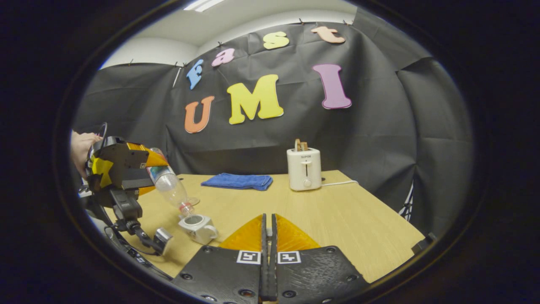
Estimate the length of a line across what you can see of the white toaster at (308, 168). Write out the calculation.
Physical size ~ 12.2 cm
Edges: (288, 170), (320, 168)
Size in the image = sqrt((320 - 288)**2 + (170 - 168)**2) = 32 px
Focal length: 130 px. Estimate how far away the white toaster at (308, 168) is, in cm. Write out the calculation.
Distance = focal length * physical size / size in the image = 130 * 12.2 / 32 = 49.6 cm
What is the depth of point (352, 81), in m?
0.51
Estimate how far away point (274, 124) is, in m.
0.72
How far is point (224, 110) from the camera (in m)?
0.83
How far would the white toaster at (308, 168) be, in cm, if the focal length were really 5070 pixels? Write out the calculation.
Distance = focal length * physical size / size in the image = 5070 * 12.2 / 32 = 1932.9 cm
